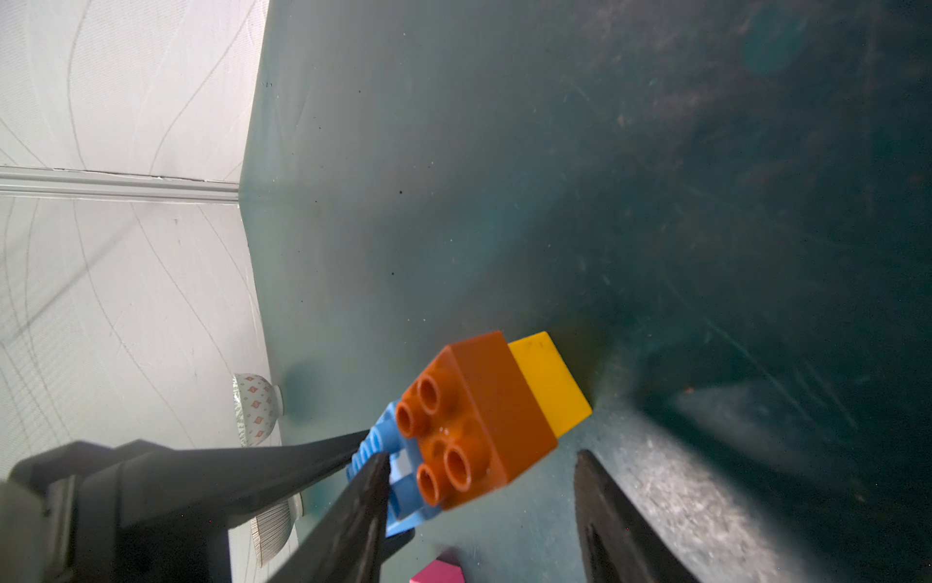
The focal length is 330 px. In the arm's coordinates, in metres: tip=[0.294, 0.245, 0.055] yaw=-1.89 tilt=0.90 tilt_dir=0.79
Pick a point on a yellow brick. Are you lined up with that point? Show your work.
Yellow brick: at (549, 384)
Spot straight below the gripper: (472, 474)
Offset right in the picture ≈ 0.002 m
Offset up in the picture ≈ 0.017 m
Picture right, in the arm's axes = (cos(yaw), sin(yaw)) = (cos(-1.89), sin(-1.89)) = (-0.314, -0.949)
Picture up, in the arm's axes = (-sin(yaw), cos(yaw)) = (0.949, -0.314)
Move = offset right × picture right + offset up × picture up = 0.002 × (-0.314, -0.949) + 0.017 × (0.949, -0.314) = (0.016, -0.007) m
Target = tip + move = (0.294, 0.245) + (0.016, -0.007) = (0.310, 0.238) m
Length of the move = √(0.016² + (-0.007)²) = 0.017 m
Lined up (within 0.02 m)? 0.017 < 0.02, so yes
